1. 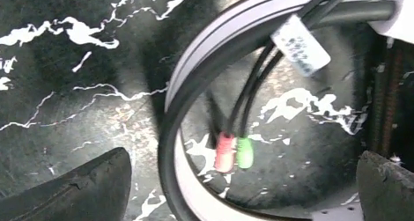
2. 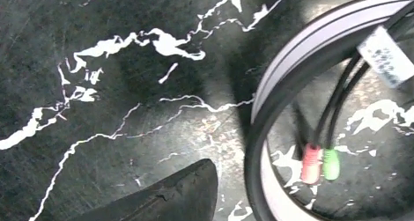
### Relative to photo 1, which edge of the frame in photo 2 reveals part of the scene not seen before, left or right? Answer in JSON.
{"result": "left"}

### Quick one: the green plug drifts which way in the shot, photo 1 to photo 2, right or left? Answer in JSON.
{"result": "right"}

